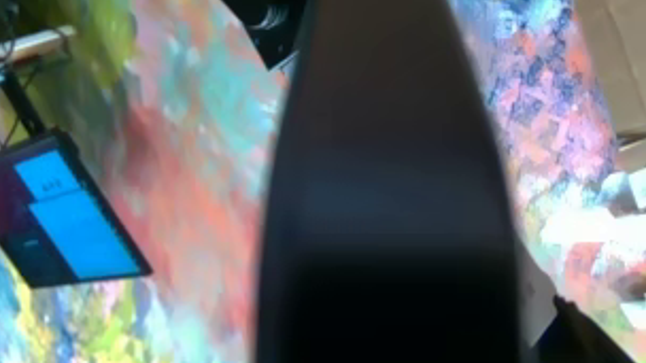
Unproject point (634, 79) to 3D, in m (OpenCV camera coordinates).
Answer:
(0.395, -0.129, 0.839)

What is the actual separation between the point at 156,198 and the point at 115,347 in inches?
23.71

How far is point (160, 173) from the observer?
1536 millimetres

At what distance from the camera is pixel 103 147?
1617mm

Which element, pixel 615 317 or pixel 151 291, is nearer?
pixel 615 317

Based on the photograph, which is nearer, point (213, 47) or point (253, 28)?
point (253, 28)

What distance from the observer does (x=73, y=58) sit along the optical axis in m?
1.54

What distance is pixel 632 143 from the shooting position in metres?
0.88

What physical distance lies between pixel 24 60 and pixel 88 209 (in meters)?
0.34

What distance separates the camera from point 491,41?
3.111ft

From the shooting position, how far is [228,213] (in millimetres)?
1456

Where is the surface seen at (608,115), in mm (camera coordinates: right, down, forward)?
(380, -87, 885)

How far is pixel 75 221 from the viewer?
1585 mm

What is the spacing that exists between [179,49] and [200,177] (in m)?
0.27

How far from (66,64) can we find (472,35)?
988mm

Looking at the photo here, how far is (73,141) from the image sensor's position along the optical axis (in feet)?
4.99

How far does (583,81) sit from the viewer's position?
0.89 m

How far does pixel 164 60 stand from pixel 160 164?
0.822ft

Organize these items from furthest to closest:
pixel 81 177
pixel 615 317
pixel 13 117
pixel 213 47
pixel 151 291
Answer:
pixel 151 291
pixel 13 117
pixel 81 177
pixel 213 47
pixel 615 317

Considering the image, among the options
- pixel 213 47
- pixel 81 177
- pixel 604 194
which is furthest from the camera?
pixel 81 177

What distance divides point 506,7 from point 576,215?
0.32 m

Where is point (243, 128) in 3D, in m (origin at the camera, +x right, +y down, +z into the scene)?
(-0.148, -0.103, 1.324)

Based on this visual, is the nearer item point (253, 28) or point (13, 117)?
point (253, 28)
